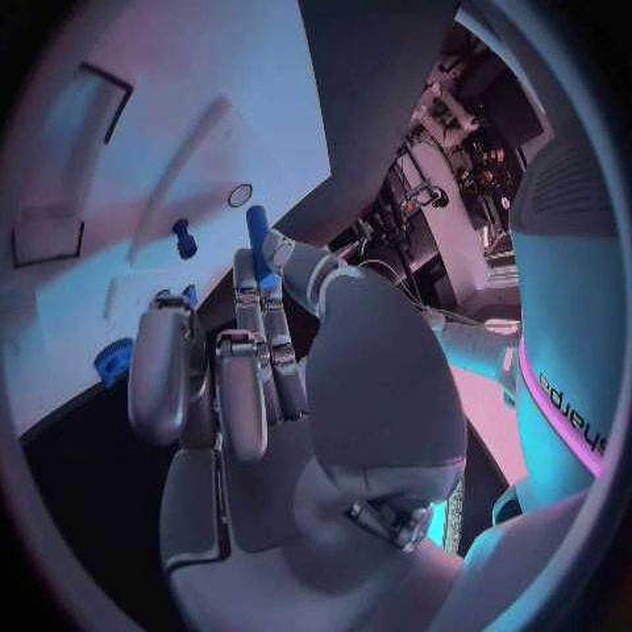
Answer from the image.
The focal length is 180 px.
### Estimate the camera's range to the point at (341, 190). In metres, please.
From the viewpoint of this photo, the point at (341, 190) is 0.279 m away.

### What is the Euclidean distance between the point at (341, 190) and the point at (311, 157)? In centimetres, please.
The straight-line distance between the point at (341, 190) and the point at (311, 157) is 14.7 cm.

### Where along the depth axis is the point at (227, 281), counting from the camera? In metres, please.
The point at (227, 281) lies at roughly 0.280 m from the camera.

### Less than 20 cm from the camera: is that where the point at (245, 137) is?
Yes

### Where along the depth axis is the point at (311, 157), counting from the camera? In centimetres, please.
Measured from the camera, the point at (311, 157) is 15.1 cm away.

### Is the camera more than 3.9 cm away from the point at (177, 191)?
Yes

